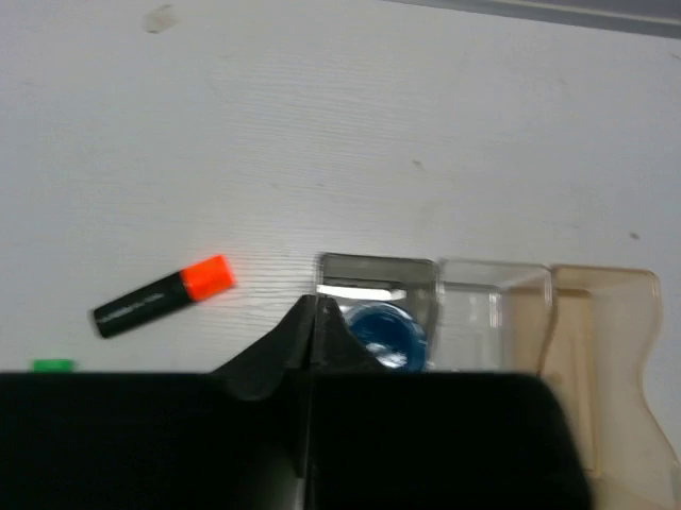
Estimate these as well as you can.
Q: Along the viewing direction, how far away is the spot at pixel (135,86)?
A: 351 mm
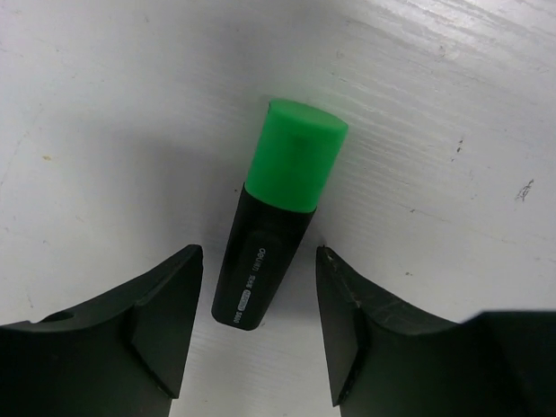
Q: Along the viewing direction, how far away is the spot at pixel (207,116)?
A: 125 mm
